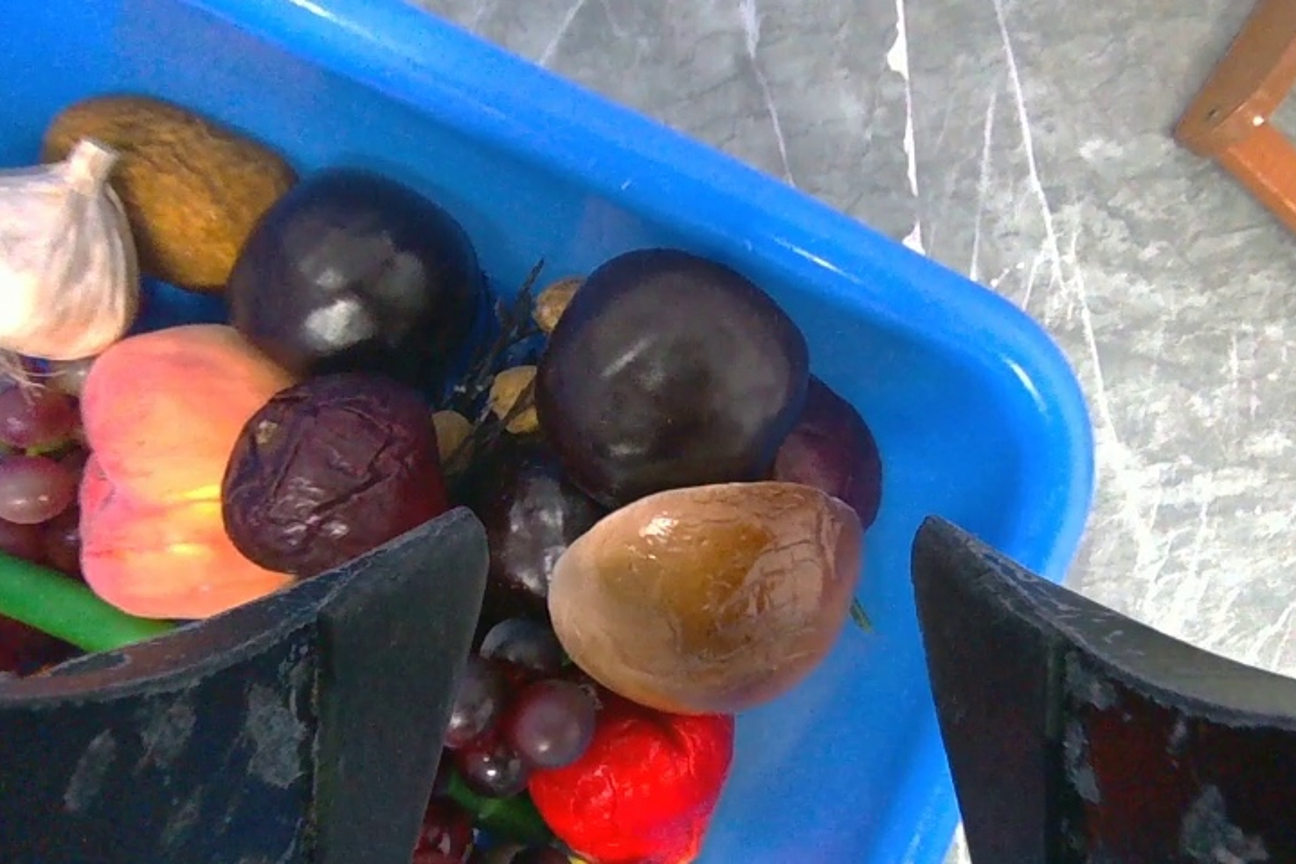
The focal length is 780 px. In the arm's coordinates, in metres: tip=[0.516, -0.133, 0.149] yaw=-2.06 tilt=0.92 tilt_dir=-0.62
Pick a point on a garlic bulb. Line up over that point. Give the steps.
Garlic bulb: at (47, 252)
Going straight down, the gripper lands at: (687, 521)
Offset right in the picture ≈ -0.147 m
Offset up in the picture ≈ 0.060 m
Picture right, in the arm's axes = (cos(yaw), sin(yaw)) = (cos(-2.06), sin(-2.06)) = (-0.470, -0.883)
Picture up, in the arm's axes = (-sin(yaw), cos(yaw)) = (0.883, -0.470)
Move = offset right · picture right + offset up · picture up = -0.147 · (-0.470, -0.883) + 0.060 · (0.883, -0.470) = (0.122, 0.102) m
Target = tip + move = (0.516, -0.133) + (0.122, 0.102) = (0.638, -0.031) m
Distance to move = √(0.122² + 0.102²) = 0.159 m
Already lined up (within 0.02 m)? 0.159 ≥ 0.02, so no
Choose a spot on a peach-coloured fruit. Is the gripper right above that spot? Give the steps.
Peach-coloured fruit: at (159, 459)
Going straight down, the gripper lands at: (687, 521)
Offset right in the picture ≈ -0.122 m
Offset up in the picture ≈ 0.011 m
Picture right, in the arm's axes = (cos(yaw), sin(yaw)) = (cos(-2.06), sin(-2.06)) = (-0.470, -0.883)
Picture up, in the arm's axes = (-sin(yaw), cos(yaw)) = (0.883, -0.470)
Move = offset right · picture right + offset up · picture up = -0.122 · (-0.470, -0.883) + 0.011 · (0.883, -0.470) = (0.067, 0.103) m
Target = tip + move = (0.516, -0.133) + (0.067, 0.103) = (0.583, -0.030) m
Distance to move = √(0.067² + 0.103²) = 0.123 m
Lined up (within 0.02 m)? 0.123 ≥ 0.02, so no
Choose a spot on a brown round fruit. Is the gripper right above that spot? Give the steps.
Brown round fruit: at (708, 591)
Going straight down, the gripper lands at: (687, 521)
Offset right in the picture ≈ 0.004 m
Offset up in the picture ≈ -0.014 m
Picture right, in the arm's axes = (cos(yaw), sin(yaw)) = (cos(-2.06), sin(-2.06)) = (-0.470, -0.883)
Picture up, in the arm's axes = (-sin(yaw), cos(yaw)) = (0.883, -0.470)
Move = offset right · picture right + offset up · picture up = 0.004 · (-0.470, -0.883) + (-0.014) · (0.883, -0.470) = (-0.014, 0.003) m
Target = tip + move = (0.516, -0.133) + (-0.014, 0.003) = (0.502, -0.130) m
Distance to move = √((-0.014)² + 0.003²) = 0.014 m
Lined up (within 0.02 m)? 0.014 < 0.02, so yes
